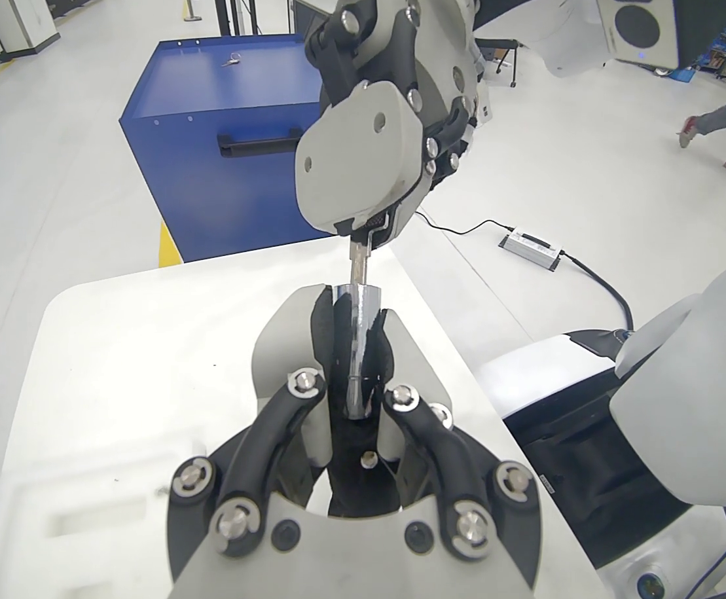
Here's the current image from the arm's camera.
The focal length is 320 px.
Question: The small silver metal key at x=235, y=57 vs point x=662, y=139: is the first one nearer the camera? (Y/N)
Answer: Y.

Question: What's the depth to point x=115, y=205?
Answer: 1648 mm.

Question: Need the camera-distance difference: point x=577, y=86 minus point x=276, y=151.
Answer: 3248 mm.

